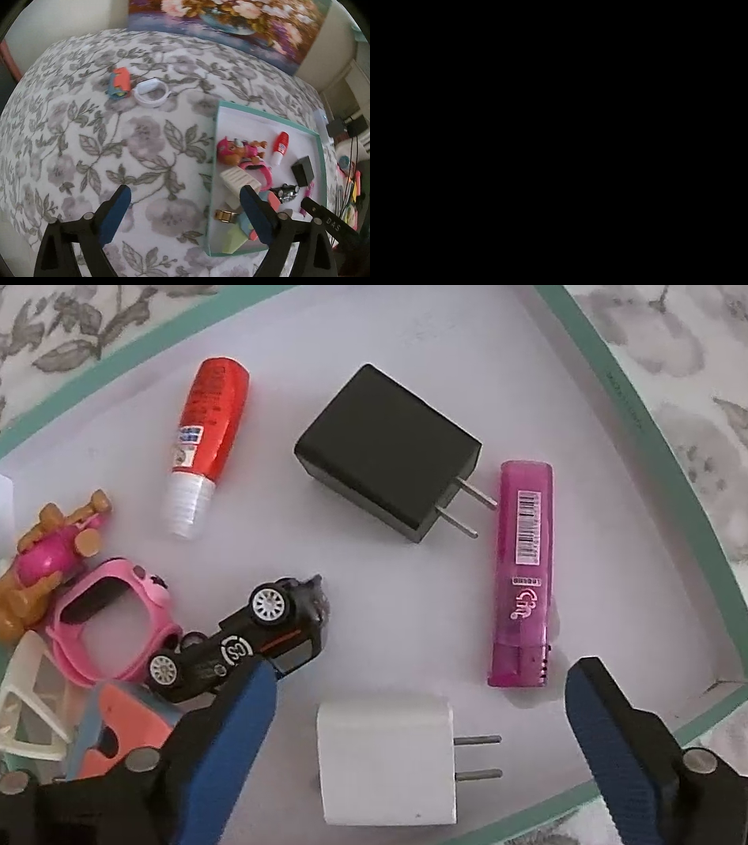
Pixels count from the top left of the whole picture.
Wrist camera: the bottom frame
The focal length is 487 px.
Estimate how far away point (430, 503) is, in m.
0.154
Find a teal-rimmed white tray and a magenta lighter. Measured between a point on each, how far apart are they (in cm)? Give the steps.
Teal-rimmed white tray: at (644, 434), depth ≈ 16.2 cm
Magenta lighter: at (522, 571), depth ≈ 16.1 cm
Difference across the image ≈ 6.9 cm
Depth difference = 16.2 - 16.1 = 0.1 cm
Straight-line distance = √(difference across the image² + depth difference²) = √(6.9² + 0.1²) = 6.9 cm
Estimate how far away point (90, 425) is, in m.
0.201
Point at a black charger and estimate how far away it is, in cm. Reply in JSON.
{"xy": [388, 453], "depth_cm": 15.7}
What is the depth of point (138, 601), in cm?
17.7
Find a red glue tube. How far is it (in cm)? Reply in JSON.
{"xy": [205, 441], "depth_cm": 17.2}
